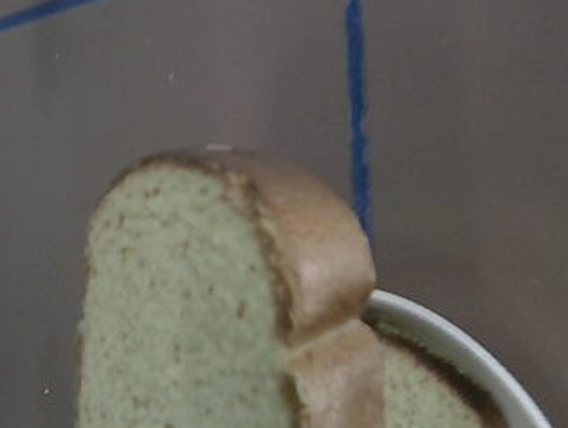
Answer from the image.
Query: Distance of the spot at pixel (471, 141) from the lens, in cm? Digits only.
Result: 34.4
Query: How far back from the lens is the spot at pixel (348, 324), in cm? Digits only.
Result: 15.8
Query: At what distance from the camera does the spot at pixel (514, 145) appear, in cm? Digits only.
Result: 33.3
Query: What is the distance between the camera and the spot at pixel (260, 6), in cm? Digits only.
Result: 41.4
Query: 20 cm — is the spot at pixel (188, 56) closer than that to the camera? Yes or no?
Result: No.
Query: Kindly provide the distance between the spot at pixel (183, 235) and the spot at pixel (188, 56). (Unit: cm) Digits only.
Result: 29.6
